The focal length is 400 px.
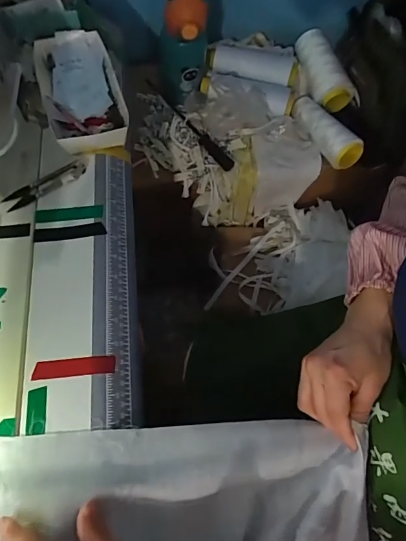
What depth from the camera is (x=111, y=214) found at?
0.475 meters

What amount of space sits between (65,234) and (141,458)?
0.829ft

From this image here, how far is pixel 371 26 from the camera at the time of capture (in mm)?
692

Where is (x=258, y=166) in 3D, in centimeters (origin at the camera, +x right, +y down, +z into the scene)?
(10.3, -19.2, 73.5)

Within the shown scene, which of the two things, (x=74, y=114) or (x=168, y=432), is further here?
(x=74, y=114)

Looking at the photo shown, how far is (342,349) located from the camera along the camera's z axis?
1.252 feet

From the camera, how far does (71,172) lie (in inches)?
19.38

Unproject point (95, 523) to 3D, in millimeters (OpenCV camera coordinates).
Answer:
(-83, 195, 307)

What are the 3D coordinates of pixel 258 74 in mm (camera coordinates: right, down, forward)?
(115, -408, 829)

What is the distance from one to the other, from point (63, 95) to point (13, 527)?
0.497 meters

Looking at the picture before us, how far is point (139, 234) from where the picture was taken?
0.768m

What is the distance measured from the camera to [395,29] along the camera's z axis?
662 mm

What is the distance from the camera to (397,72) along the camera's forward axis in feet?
2.205

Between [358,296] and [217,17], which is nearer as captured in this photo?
[358,296]

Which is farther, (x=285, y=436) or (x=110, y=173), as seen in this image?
(x=110, y=173)

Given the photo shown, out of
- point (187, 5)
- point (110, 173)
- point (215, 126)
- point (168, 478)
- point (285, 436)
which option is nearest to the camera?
point (168, 478)

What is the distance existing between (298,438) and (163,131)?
0.599 metres

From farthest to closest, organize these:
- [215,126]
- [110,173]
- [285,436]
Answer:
[215,126]
[110,173]
[285,436]

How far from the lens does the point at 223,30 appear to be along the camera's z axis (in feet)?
3.287

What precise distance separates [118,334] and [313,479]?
0.800ft

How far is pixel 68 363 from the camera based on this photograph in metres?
0.387

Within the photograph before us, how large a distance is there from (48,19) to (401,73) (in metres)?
0.564

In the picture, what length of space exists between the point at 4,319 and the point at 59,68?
0.375m
